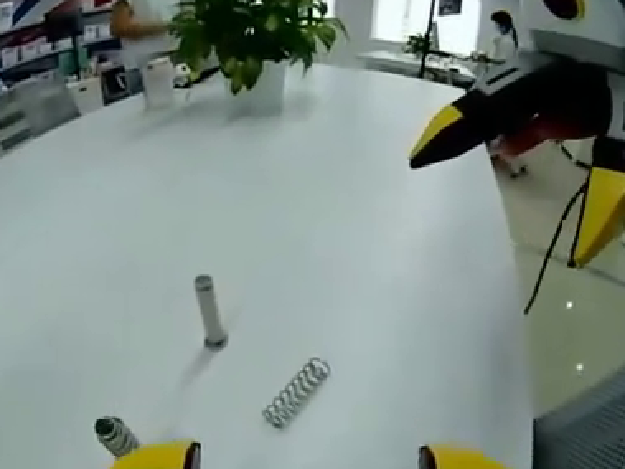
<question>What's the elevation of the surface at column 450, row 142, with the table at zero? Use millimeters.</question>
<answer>About 139 millimetres.</answer>
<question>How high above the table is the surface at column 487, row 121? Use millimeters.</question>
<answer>About 157 millimetres.</answer>
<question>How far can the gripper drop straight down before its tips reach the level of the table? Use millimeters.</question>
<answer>About 75 millimetres.</answer>
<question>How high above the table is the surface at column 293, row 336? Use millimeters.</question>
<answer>About 0 millimetres.</answer>
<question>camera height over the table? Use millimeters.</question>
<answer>About 196 millimetres.</answer>
